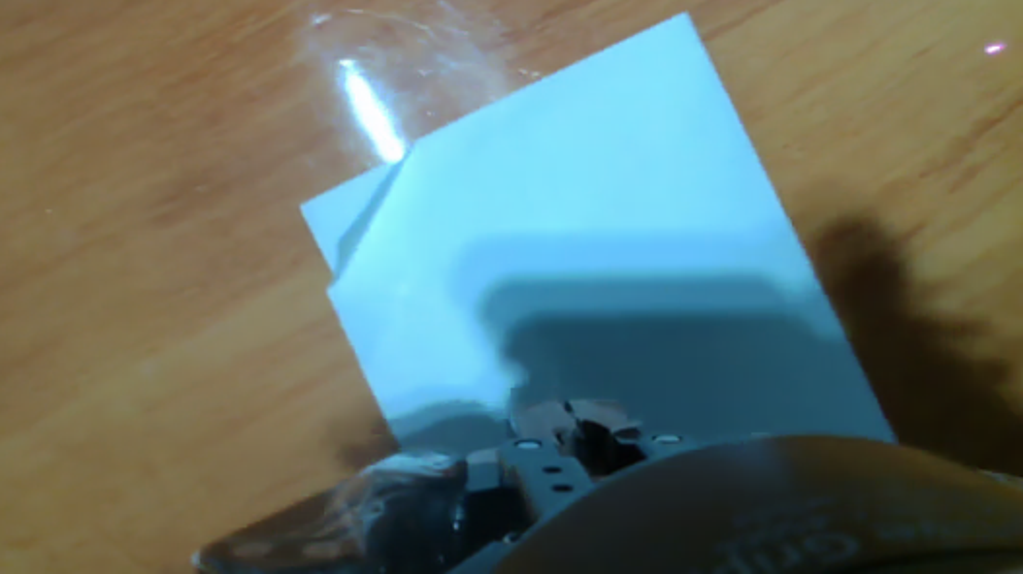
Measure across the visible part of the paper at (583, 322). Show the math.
True span ≈ 15.1 cm
Endpoints: (387, 417), (790, 224)
Apparent span = √((790 − 387)² + (417 − 224)²) = 447 px
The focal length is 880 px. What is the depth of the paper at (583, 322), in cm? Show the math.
Depth = focal length × true span ÷ apparent span = 880 × 15.1 ÷ 447 = 29.7 cm
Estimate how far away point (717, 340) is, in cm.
29.9
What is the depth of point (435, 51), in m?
0.30
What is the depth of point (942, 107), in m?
0.29
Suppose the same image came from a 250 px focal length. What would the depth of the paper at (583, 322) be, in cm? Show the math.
Depth = focal length × true span ÷ apparent span = 250 × 15.1 ÷ 447 = 8.4 cm
